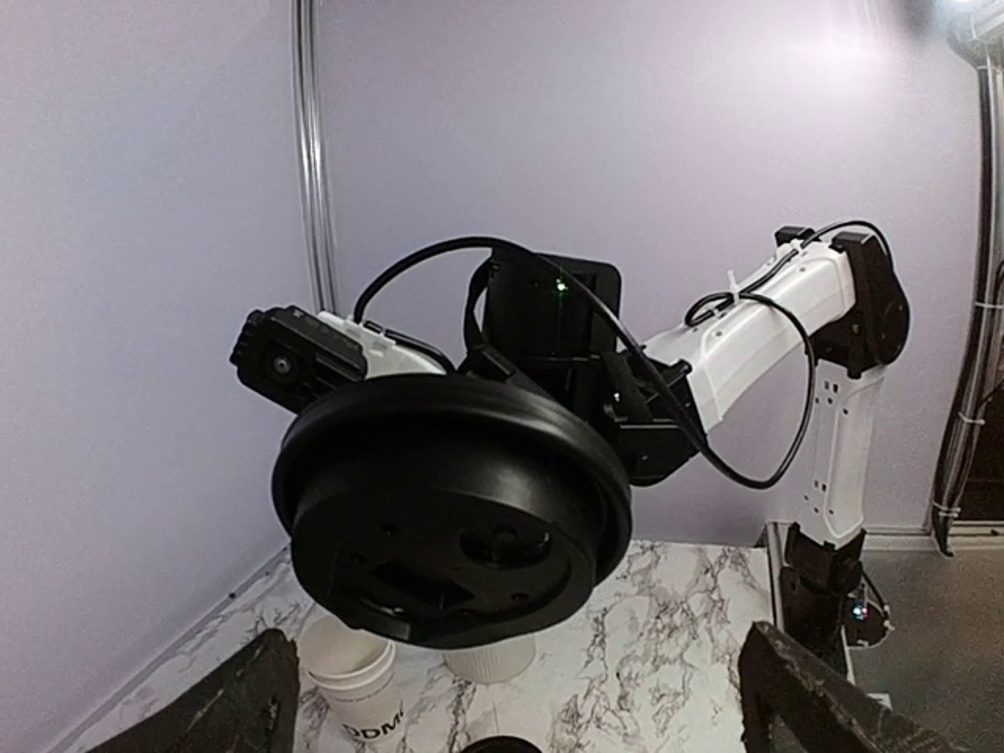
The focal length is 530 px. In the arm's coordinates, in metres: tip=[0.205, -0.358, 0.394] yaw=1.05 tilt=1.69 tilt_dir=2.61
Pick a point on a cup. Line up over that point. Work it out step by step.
Cup: at (350, 662)
Spot straight below the gripper: below the picture
Gap right in the picture ≈ -0.159 m
Gap up in the picture ≈ 0.234 m
Picture right, in the arm's axes = (cos(yaw), sin(yaw)) = (cos(1.05), sin(1.05)) = (0.498, 0.867)
Picture up, in the arm's axes = (-sin(yaw), cos(yaw)) = (-0.867, 0.498)
Move = gap right × picture right + gap up × picture up = -0.159 × (0.498, 0.867) + 0.234 × (-0.867, 0.498) = (-0.282, -0.021) m
New position = tip + move = (0.205, -0.358) + (-0.282, -0.021) = (-0.077, -0.379) m
Distance to move = √((-0.282)² + (-0.021)²) = 0.283 m
Lined up already (within 0.02 m)? 0.283 ≥ 0.02, so no
